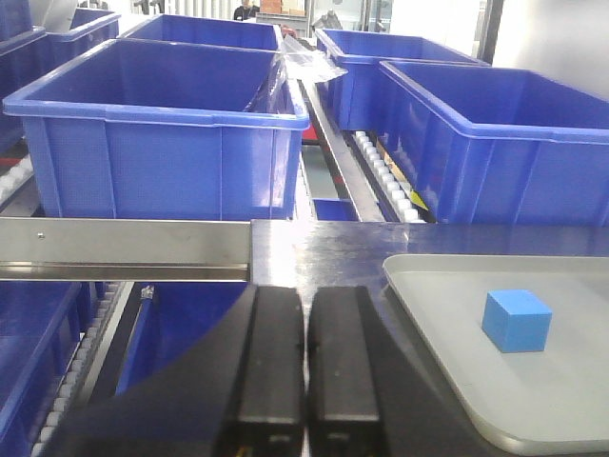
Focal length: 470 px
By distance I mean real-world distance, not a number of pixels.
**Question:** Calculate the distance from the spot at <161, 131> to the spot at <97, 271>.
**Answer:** approx. 0.225 meters

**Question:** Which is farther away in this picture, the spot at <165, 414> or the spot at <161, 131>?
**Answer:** the spot at <161, 131>

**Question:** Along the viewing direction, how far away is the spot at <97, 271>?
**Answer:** approx. 0.642 meters

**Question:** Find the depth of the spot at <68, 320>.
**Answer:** approx. 1.088 meters

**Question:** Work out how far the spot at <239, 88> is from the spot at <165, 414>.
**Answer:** approx. 0.960 meters

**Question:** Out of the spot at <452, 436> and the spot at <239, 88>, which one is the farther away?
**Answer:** the spot at <239, 88>

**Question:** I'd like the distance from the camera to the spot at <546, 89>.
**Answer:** approx. 0.947 meters

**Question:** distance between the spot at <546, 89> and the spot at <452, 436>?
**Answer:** approx. 1.040 meters

